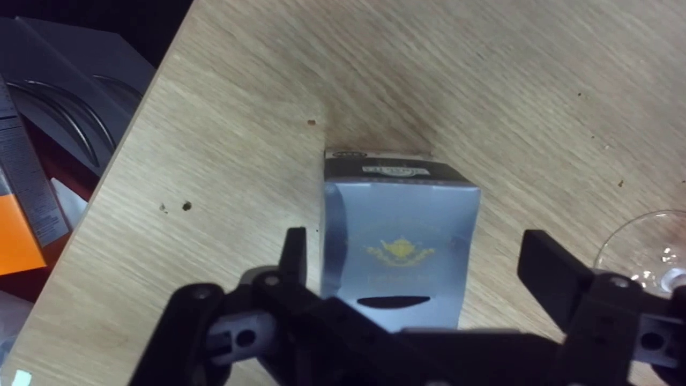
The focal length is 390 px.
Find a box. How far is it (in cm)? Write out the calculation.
Location: (399, 224)
Edge pixels: (323, 238), (470, 247)
Size in pixels = √((470 − 323)² + (247 − 238)²) = 147 px
Physical size ≈ 5.8 cm
Depth = focal length × physical size / size in pixels = 390 × 5.8 / 147 = 15.4 cm
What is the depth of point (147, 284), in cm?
25.3
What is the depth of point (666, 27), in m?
0.213
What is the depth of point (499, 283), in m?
0.259
